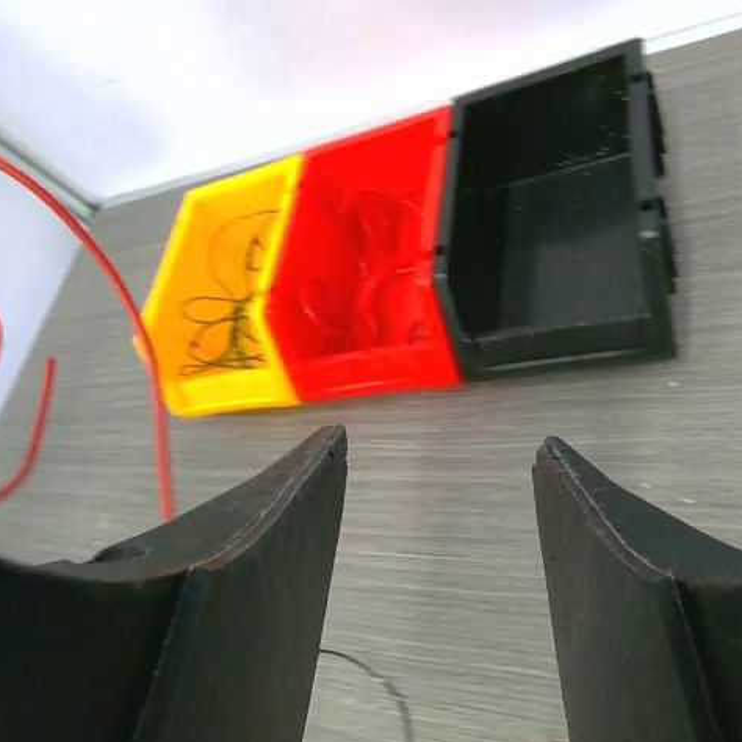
I'm about to grab the black bin. How wide is it? Answer: 11.9 centimetres
Estimate depth: the black bin. Answer: 40.8 centimetres
